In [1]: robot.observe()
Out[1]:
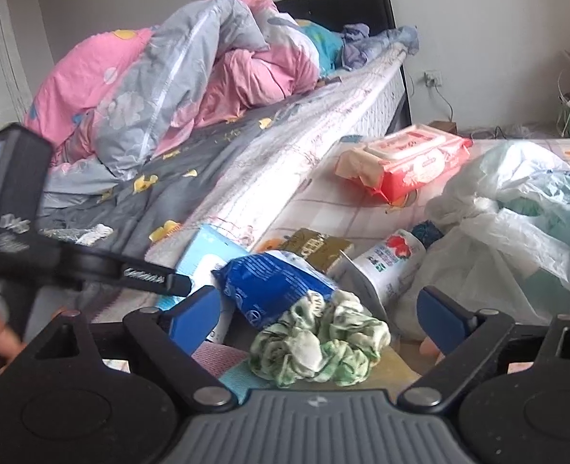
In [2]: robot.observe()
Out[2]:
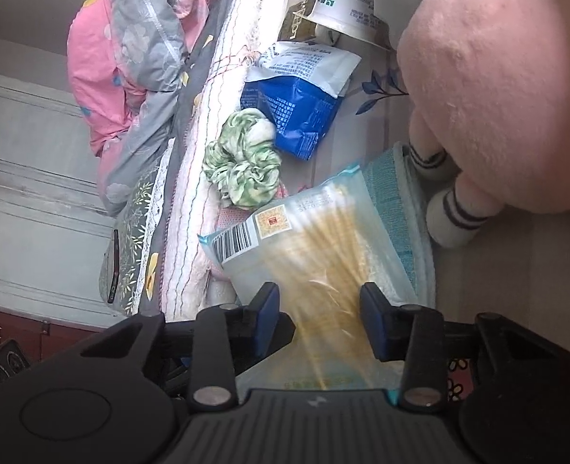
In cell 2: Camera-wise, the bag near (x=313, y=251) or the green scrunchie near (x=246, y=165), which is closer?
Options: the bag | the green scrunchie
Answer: the bag
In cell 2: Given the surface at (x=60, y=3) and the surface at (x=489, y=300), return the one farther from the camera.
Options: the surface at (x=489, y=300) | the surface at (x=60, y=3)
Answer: the surface at (x=60, y=3)
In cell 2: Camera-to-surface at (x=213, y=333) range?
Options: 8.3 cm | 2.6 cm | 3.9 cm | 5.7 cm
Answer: 8.3 cm
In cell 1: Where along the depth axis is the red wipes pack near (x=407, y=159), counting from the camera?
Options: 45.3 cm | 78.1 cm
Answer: 45.3 cm
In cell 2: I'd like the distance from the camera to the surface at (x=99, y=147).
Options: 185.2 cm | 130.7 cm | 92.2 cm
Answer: 130.7 cm
